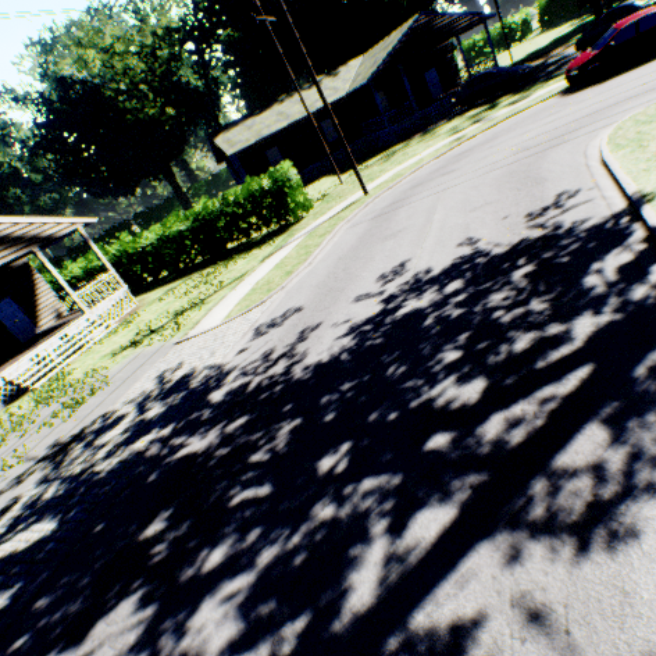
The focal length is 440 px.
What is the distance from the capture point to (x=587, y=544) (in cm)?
349

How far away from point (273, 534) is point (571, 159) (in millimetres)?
11607

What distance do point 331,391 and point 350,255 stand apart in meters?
6.92

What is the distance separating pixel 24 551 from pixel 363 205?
1520 centimetres

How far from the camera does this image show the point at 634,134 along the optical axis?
1044 cm

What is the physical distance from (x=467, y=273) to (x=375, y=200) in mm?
10675

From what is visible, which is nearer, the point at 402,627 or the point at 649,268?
the point at 402,627

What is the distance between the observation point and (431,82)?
36.6 m

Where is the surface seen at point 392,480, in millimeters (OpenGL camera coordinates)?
(760, -1747, -5088)

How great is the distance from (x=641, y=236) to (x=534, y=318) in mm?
2446

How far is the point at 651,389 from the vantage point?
4.37 m

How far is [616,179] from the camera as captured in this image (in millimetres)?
8852

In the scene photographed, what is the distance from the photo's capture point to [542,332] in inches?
235

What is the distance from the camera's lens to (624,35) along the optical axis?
17012mm

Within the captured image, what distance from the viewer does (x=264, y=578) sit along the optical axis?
15.8 feet

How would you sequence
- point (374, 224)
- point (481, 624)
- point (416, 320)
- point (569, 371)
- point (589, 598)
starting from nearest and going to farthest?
point (589, 598) < point (481, 624) < point (569, 371) < point (416, 320) < point (374, 224)

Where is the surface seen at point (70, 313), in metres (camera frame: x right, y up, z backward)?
(-14.07, 0.82, -25.61)

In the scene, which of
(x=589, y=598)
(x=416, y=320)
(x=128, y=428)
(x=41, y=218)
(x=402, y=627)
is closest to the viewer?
(x=589, y=598)

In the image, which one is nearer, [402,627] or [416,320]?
[402,627]

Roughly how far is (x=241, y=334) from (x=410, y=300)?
16.6 ft

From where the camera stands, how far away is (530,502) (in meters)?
4.03

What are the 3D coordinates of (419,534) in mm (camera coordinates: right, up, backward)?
(908, -2025, -4331)

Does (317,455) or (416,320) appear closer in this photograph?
(317,455)
